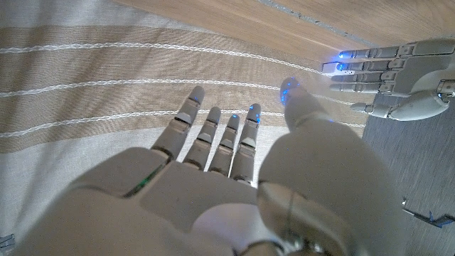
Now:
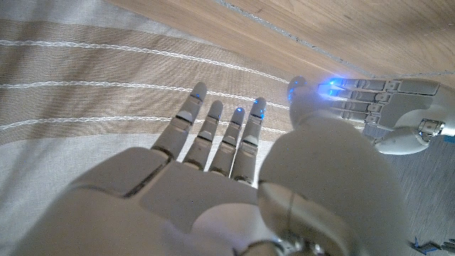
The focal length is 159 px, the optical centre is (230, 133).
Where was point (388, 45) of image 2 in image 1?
[396, 10]
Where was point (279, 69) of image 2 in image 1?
[282, 51]
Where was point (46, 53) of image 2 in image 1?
[53, 57]
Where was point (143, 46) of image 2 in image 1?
[145, 41]
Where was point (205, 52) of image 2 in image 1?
[207, 42]
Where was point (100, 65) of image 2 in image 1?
[105, 64]
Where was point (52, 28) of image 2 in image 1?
[57, 31]
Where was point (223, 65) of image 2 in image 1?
[225, 53]
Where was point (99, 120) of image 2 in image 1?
[109, 118]
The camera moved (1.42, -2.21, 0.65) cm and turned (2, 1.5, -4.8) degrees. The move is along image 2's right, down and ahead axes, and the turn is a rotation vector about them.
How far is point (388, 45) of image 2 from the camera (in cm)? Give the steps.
In image 1: (396, 10)
Lens distortion: small, but non-square pixels can throw off triangulation
Depth ≈ 35.3 cm
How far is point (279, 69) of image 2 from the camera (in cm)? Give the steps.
In image 1: (282, 51)
Lens distortion: small, but non-square pixels can throw off triangulation
Depth ≈ 69.7 cm
